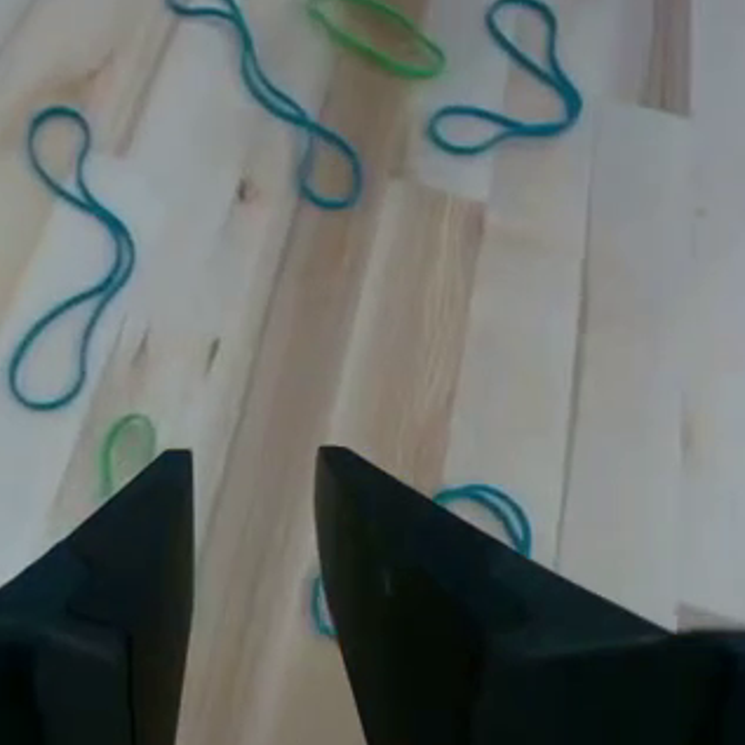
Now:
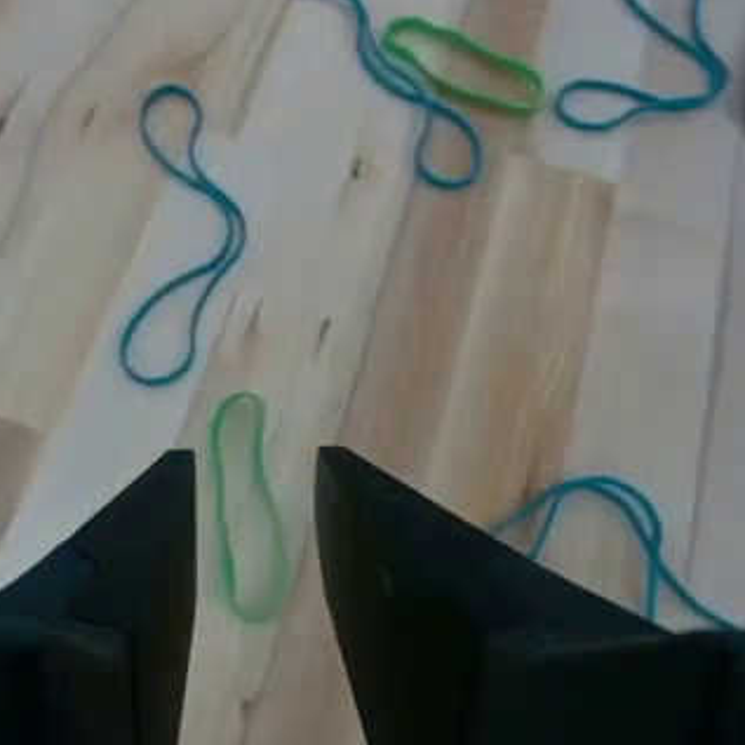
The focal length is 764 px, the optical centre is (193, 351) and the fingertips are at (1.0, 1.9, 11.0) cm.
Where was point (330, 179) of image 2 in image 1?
[216, 201]
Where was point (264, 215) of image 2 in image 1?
[152, 236]
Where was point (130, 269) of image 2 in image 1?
[19, 292]
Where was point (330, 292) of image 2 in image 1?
[218, 312]
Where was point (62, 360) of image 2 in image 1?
out of view
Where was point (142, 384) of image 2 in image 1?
[31, 409]
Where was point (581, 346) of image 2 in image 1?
[456, 361]
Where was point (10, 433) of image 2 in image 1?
out of view
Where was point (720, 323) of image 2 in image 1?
[580, 335]
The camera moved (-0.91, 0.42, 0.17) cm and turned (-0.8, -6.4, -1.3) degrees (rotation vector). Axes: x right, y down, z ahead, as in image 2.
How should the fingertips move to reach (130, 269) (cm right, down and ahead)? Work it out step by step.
Match in image 1: (19, 292)
Lens distortion: small
Corrected for the turn = (19, 292) rotated by (0.8, 6.4, 1.3) degrees = (108, 280)
Shift in x = 108 - 130 = -22 px
Pixels from centre = 108 - 193 = -85 px
Depth = (focal length · move right - pixels from centre · move ahead) / shift = (764 · (-0.91) - (-85) · 0.17) / (-22) = (-695.24 - (-14.45)) / (-22) = -680.79 / (-22) = 30.9 cm
Right of the camera = (x - centre x) · depth / focal length = (130 - 193) · 30.9 / 764 = -2.5 cm
Down from the camera = (y - centre y) · depth / focal length = (269 - 351) · 30.9 / 764 = -3.3 cm
From the fingertips = (right, down, depth) - fingertips = (-2.5, -3.3, 30.9) - (1.0, 1.9, 11.0) = (-3.5, -5.2, 19.9) cm
Between the fingers? no
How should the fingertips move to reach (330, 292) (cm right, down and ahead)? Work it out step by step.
Match in image 1: (218, 312)
Lens distortion: small
Corrected for the turn = (218, 312) rotated by (0.8, 6.4, 1.3) degrees = (305, 302)
Shift in x = 305 - 330 = -25 px
Pixels from centre = 305 - 193 = 112 px
Depth = (focal length · move right - pixels from centre · move ahead) / shift = (764 · (-0.91) - 112 · 0.17) / (-25) = (-695.24 - 19.04) / (-25) = -714.28 / (-25) = 28.6 cm
Right of the camera = (x - centre x) · depth / focal length = (330 - 193) · 28.6 / 764 = 5.1 cm
Down from the camera = (y - centre y) · depth / focal length = (292 - 351) · 28.6 / 764 = -2.2 cm
From the fingertips = (right, down, depth) - fingertips = (5.1, -2.2, 28.6) - (1.0, 1.9, 11.0) = (4.1, -4.1, 17.6) cm
Between the fingers? no
